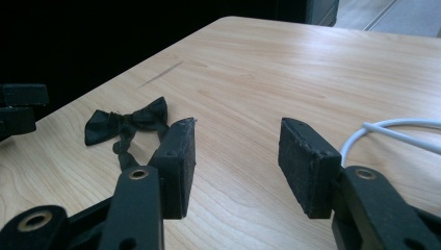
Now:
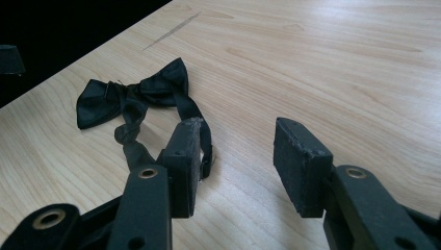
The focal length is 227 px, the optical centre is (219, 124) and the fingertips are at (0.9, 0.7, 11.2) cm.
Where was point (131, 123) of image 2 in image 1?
[124, 140]
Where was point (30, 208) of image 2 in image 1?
[48, 199]
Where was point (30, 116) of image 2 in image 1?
[47, 135]
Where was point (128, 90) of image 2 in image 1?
[124, 118]
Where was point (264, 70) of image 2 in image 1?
[222, 107]
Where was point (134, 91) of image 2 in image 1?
[128, 119]
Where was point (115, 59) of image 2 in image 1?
[115, 95]
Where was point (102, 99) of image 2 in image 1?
[104, 124]
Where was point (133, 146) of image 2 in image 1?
[125, 155]
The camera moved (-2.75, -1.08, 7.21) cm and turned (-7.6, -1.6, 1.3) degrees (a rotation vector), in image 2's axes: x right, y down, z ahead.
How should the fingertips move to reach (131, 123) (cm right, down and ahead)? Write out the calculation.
In image 1: (124, 140)
Lens distortion: small
Corrected for the turn = (124, 140) rotated by (7.6, 1.6, -1.3) degrees = (132, 112)
Disparity in y = 112 − 123 = -11 px
Pixels from centre = 112 − 124 = -12 px
Depth = (focal length × move down − pixels from centre × move ahead) / disparity = (227 × (-1.08) − (-12) × 7.21) / (-11) = (-245.16 − (-86.52)) / (-11) = -158.64 / (-11) = 14.4 cm
Right of the camera = (x − centre x) × depth / focal length = (131 − 219) × 14.4 / 227 = -5.6 cm
Down from the camera = (y − centre y) × depth / focal length = (123 − 124) × 14.4 / 227 = -0.1 cm
Offset = (right, down, depth) − fingertips = (-5.6, -0.1, 14.4) − (0.9, 0.7, 11.2) = (-6.5, -0.8, 3.2) cm
Is that point where the fingertips would close? no
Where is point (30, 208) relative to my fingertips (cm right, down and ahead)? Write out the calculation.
In image 1: (48, 199)
Lens distortion: small
Corrected for the turn = (48, 199) rotated by (7.6, 1.6, -1.3) degrees = (65, 169)
Disparity in y = 169 − 208 = -39 px
Pixels from centre = 169 − 124 = 45 px
Depth = (focal length × move down − pixels from centre × move ahead) / disparity = (227 × (-1.08) − 45 × 7.21) / (-39) = (-245.16 − 324.45) / (-39) = -569.61 / (-39) = 14.6 cm
Right of the camera ≈ -12.3 cm
Down from the camera ≈ 5.5 cm
Offset = (right, down, depth) − fingertips = (-12.3, 5.5, 14.6) − (0.9, 0.7, 11.2) = (-13.2, 4.8, 3.4) cm
Is that point where the fingertips would close? no
